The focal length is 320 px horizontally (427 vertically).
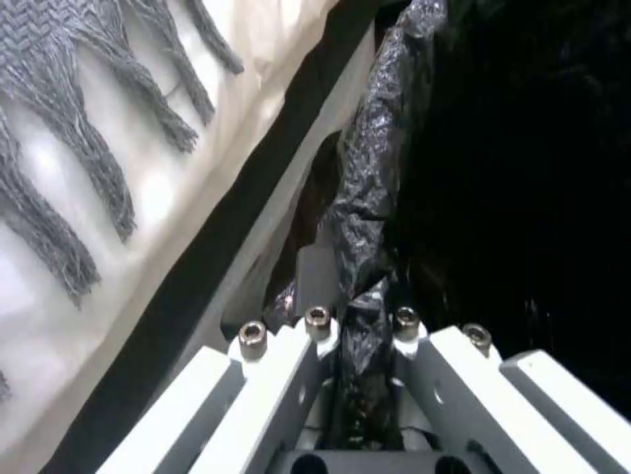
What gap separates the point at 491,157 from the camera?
19.6cm

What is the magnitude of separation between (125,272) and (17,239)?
0.058 metres

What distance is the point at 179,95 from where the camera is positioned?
0.254 m

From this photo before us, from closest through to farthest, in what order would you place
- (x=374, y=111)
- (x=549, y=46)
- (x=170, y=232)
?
1. (x=374, y=111)
2. (x=549, y=46)
3. (x=170, y=232)

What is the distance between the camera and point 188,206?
0.273 metres

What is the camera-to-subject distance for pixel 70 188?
0.187 m

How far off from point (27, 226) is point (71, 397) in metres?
0.094

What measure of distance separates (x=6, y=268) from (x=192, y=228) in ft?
0.492

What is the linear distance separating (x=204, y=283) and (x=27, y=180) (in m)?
0.196

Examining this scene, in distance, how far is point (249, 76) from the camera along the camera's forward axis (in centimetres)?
33.0

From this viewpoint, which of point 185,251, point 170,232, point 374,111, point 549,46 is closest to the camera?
point 374,111

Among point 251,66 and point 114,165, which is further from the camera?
point 251,66

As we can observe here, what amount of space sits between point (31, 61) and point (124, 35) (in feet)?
0.193

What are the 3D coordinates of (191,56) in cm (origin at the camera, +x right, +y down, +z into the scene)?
(-10.3, -11.3, 26.3)

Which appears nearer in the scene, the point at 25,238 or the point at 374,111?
the point at 374,111

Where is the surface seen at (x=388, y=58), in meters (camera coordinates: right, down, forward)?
(0.028, -0.053, 0.124)

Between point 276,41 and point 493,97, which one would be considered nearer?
point 493,97

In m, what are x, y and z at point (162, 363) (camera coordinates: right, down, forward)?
(-0.153, 0.092, 0.315)

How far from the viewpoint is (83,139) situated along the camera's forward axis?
19.2 cm

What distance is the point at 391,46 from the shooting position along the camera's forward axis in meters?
0.126

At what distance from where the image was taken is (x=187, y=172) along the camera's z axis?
26.1 cm

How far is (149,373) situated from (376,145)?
0.949 ft

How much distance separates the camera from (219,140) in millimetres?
296
